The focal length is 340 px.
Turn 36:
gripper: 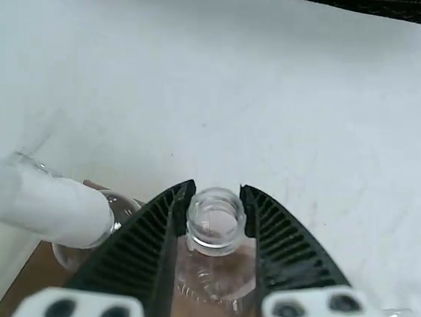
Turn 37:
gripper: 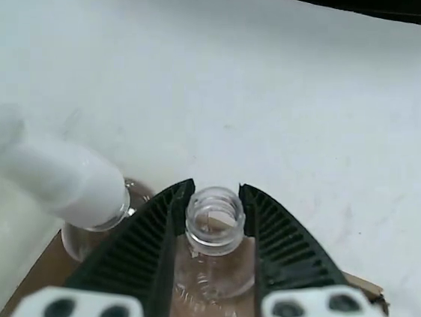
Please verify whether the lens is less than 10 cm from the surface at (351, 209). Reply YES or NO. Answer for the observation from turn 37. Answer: NO
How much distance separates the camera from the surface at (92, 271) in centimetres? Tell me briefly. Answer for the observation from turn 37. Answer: Depth: 9.0 cm.
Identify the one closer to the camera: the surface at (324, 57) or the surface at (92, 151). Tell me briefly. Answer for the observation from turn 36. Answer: The surface at (92, 151) is in front.
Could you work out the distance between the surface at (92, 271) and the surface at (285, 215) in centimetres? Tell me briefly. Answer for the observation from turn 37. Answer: Just about 6.2 cm.
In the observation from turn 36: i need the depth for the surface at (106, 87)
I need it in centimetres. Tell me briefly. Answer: I'd estimate 31.5 cm.
